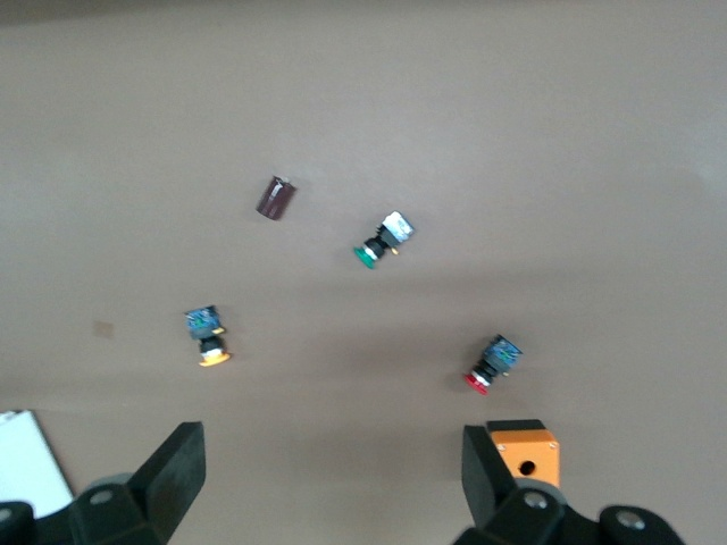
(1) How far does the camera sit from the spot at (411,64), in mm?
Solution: 556
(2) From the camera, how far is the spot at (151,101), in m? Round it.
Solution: 0.58
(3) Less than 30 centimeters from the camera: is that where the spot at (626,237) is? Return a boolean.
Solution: false
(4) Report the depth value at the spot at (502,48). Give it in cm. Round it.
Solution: 55
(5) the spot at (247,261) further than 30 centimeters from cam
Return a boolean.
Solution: true
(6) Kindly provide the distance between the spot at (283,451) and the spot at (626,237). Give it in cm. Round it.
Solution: 56
